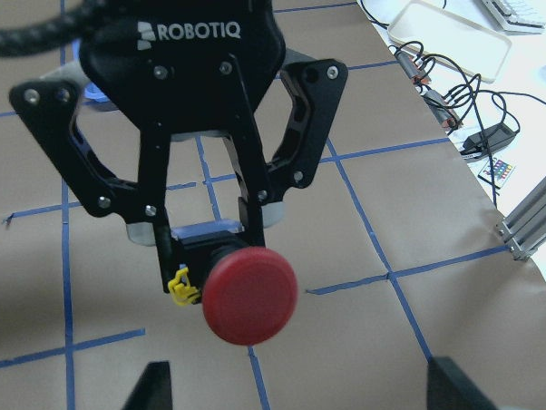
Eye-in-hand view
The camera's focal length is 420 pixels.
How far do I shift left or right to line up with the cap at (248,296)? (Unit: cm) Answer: left by 1.8 cm
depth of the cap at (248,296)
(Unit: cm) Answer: 15.9 cm
